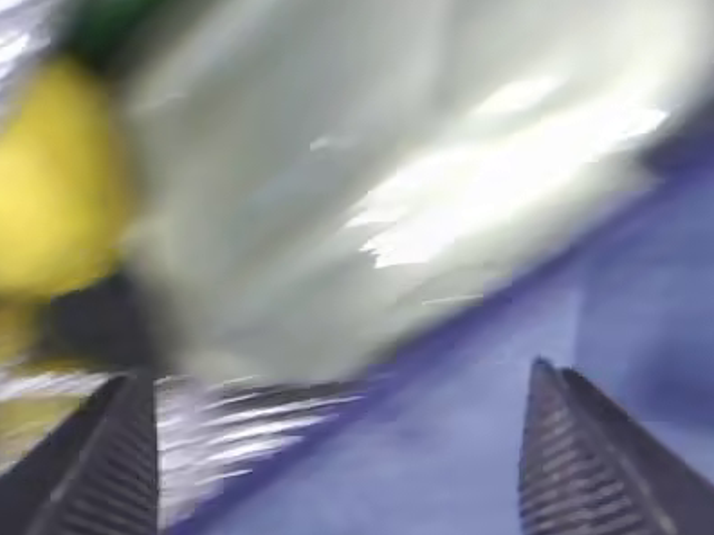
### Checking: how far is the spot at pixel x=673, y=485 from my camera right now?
8.9 cm or so.

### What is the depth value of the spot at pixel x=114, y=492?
It's roughly 10.1 cm from the lens.

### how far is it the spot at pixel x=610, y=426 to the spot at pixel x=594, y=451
0.6 cm

